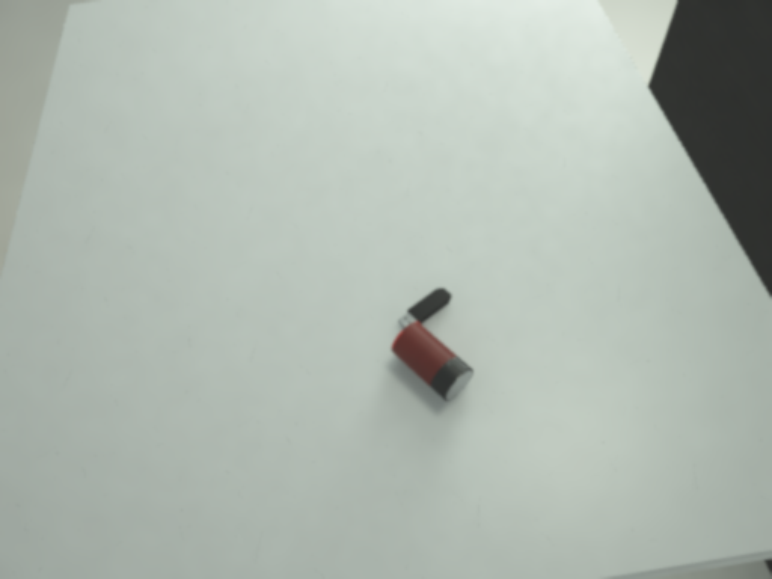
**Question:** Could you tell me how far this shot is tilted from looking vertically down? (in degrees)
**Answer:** 34 deg.

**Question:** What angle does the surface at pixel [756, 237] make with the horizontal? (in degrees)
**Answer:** 90 deg.

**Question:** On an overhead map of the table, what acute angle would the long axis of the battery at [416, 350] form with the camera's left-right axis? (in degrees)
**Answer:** 47 deg.

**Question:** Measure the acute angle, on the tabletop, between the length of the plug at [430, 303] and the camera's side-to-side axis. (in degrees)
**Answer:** 39 deg.

